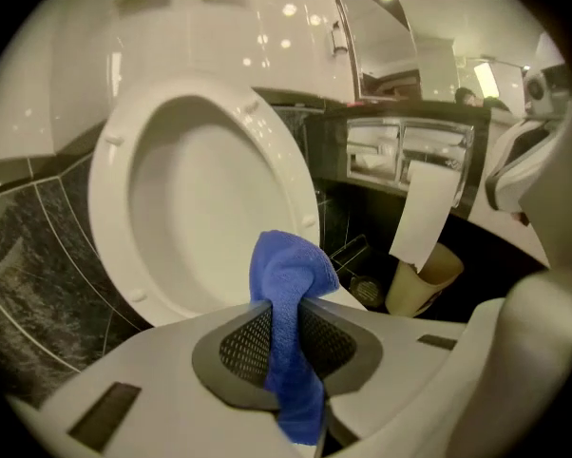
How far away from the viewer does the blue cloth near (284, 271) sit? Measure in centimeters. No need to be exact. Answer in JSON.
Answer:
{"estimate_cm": 10}
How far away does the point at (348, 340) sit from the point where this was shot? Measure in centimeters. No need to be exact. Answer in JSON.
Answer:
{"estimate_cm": 5}
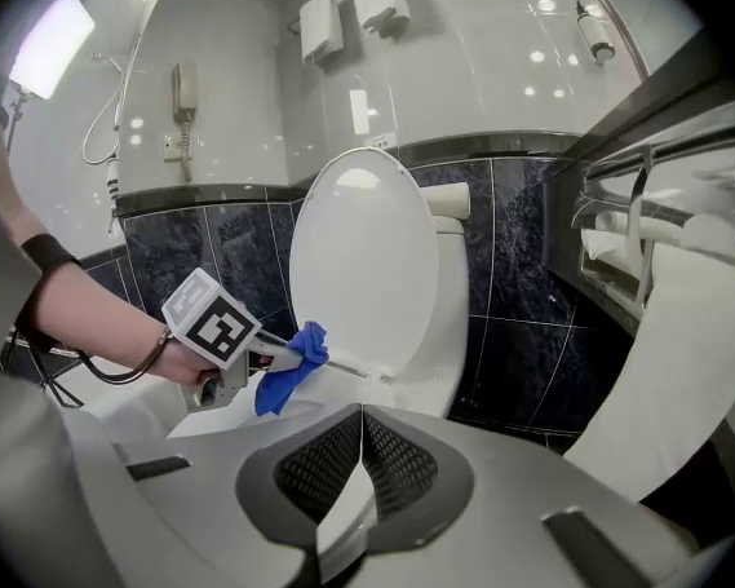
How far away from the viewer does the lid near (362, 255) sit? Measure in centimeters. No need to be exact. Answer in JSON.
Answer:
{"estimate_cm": 36}
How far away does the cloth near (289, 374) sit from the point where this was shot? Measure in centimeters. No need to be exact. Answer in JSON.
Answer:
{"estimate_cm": 28}
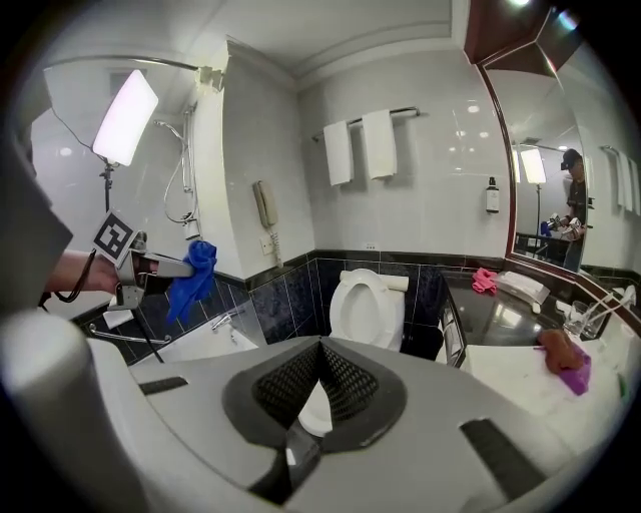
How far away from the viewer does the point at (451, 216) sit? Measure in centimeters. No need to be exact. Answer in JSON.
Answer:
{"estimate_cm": 60}
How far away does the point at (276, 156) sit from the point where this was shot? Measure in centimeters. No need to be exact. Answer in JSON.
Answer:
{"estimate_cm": 72}
